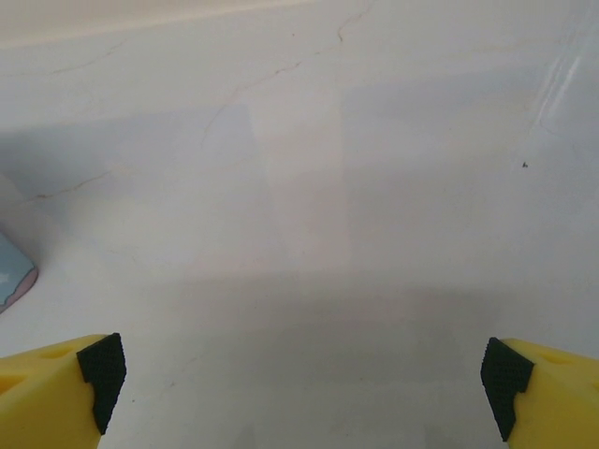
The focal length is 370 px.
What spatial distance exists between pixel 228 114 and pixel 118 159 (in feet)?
0.267

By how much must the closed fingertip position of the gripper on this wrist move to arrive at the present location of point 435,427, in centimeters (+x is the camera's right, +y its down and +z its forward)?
(4.8, 3.9, 3.6)

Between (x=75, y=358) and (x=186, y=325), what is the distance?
0.091 meters

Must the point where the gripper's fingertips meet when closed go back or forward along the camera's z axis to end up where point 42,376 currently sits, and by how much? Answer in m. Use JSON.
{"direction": "back", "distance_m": 0.024}

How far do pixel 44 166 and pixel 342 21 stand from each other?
0.266 m

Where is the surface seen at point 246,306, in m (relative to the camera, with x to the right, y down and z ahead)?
(-0.023, 0.038, 0.169)

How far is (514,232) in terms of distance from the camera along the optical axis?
0.174 metres

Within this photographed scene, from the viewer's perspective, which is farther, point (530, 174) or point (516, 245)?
point (530, 174)

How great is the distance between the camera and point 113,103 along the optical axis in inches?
11.46

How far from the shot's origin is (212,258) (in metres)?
0.188

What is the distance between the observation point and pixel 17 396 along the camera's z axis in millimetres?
64

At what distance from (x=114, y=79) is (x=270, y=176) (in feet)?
0.651

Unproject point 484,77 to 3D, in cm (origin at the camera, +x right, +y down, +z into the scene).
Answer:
(12.9, -10.0, 24.9)

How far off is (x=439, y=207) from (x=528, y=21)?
0.678ft

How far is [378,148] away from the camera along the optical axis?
220mm

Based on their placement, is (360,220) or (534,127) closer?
(360,220)

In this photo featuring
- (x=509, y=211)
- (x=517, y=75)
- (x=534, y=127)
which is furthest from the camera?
(x=517, y=75)

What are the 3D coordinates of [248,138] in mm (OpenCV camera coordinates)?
(-32, -55, 242)

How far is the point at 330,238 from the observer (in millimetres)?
185

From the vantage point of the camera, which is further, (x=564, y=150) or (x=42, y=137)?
(x=42, y=137)

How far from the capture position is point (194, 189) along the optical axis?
220 millimetres

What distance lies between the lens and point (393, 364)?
0.145 m

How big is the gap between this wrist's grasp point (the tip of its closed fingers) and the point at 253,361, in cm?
6.7

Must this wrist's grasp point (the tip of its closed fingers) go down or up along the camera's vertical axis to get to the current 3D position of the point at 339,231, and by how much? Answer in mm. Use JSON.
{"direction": "up", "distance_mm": 30}

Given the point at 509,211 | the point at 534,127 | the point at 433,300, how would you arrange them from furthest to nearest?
the point at 534,127
the point at 509,211
the point at 433,300

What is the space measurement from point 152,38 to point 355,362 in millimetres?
354

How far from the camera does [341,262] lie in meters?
0.176
